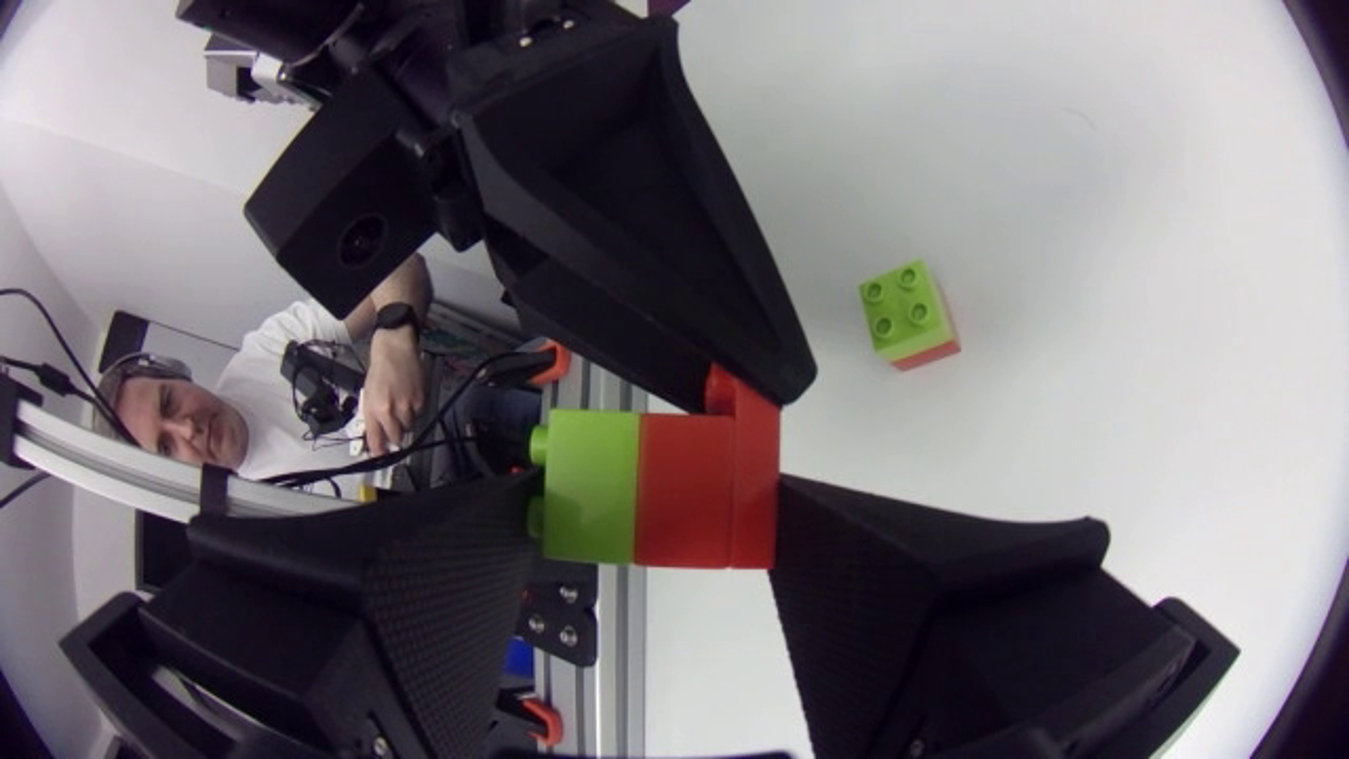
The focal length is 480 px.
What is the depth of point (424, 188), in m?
0.109
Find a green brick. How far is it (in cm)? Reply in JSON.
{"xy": [587, 490], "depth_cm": 10.7}
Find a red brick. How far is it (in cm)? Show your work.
Pixel: (707, 490)
Edges: (637, 491), (730, 491)
Size in the image = 730 - 637 = 93 px
True size ≈ 2.1 cm
Depth = focal length · true size / size in the image = 480 · 2.1 / 93 = 10.8 cm
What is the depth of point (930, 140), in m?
0.212
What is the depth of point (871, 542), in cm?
6.7
